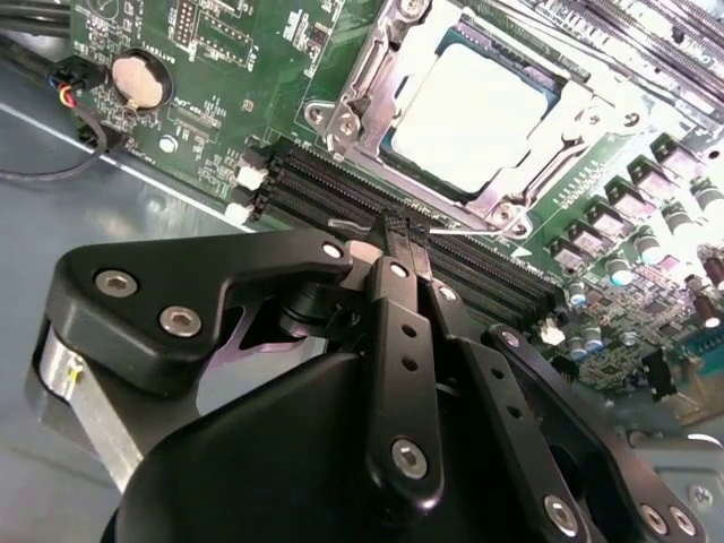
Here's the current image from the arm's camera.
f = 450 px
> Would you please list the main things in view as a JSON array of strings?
["green circuit board", "processor in a metal socket frame", "black memory slots", "round coin-cell battery", "cable with a black connector", "cylindrical capacitors", "black robotic gripper"]
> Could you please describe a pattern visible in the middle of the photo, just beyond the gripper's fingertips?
Long, dark slots run side by side in parallel stripes.
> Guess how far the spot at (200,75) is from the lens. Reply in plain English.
It's 169 mm away.
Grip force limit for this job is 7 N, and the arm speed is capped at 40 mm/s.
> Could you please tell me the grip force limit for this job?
7 N
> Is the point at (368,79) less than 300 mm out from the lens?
Yes.
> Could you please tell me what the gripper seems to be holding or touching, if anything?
Its fingertips appear to be at a thin metal rod, though the contact is partly hidden.
